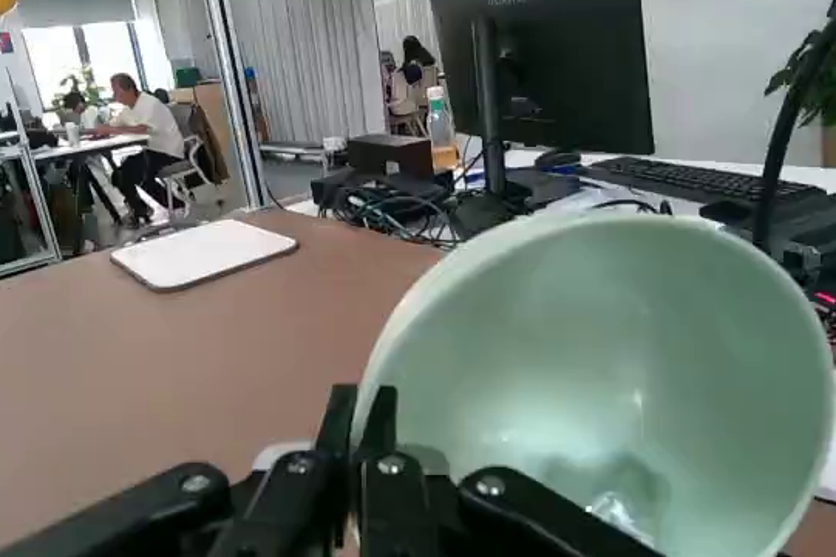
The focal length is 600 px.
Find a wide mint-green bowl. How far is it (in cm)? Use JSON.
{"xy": [632, 361], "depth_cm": 19.1}
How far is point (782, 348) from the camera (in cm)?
15.7
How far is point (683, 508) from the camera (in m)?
0.177
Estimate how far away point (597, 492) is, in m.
0.192
